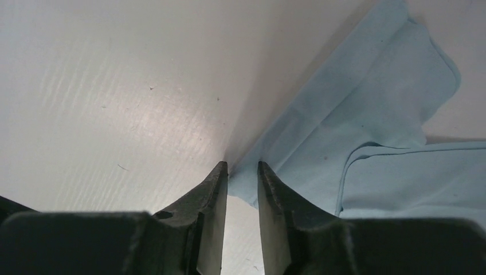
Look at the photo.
### The light blue cloth @ (381, 84) closer than 20 centimetres to the fingertips? Reply YES or NO.
YES

